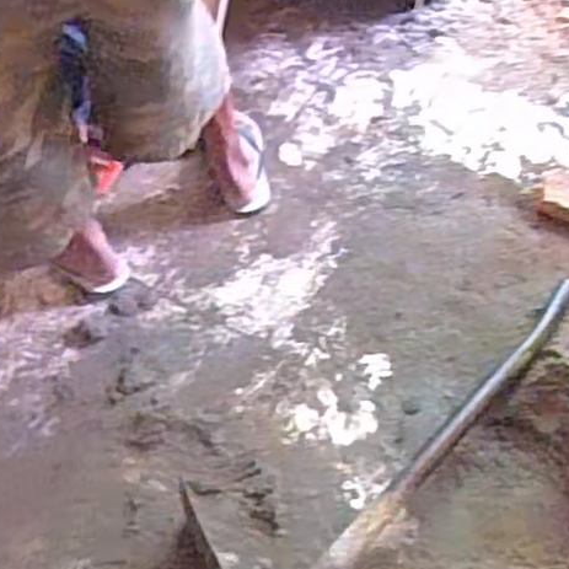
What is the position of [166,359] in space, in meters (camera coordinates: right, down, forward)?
(-0.188, 0.120, 1.410)

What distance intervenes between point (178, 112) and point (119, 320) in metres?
0.421

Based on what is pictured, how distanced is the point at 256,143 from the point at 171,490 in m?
0.650

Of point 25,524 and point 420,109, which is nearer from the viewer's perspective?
point 25,524

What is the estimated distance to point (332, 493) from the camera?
127.5cm

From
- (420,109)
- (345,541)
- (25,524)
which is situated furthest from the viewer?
(420,109)

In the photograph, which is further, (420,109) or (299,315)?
(420,109)

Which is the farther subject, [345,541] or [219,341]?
[219,341]

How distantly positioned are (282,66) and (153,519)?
93.4cm

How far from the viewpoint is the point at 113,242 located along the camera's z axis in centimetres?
151.7

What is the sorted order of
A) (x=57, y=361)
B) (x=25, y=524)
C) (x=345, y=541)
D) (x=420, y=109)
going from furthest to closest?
1. (x=420, y=109)
2. (x=57, y=361)
3. (x=25, y=524)
4. (x=345, y=541)

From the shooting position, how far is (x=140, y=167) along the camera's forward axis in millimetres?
1586

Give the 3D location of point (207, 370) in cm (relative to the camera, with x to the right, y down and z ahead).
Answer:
(-12.2, 13.8, 139.6)

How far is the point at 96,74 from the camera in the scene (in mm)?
1066

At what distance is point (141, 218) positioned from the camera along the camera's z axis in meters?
1.544

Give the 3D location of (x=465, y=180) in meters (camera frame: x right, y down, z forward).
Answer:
(0.342, -0.198, 1.558)

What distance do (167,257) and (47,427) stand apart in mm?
340

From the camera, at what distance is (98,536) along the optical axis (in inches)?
50.23

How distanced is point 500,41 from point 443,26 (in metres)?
0.126

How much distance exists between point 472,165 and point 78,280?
74.5 centimetres

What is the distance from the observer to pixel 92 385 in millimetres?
1399

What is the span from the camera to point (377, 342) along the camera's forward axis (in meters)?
1.401

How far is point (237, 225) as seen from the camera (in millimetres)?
1531
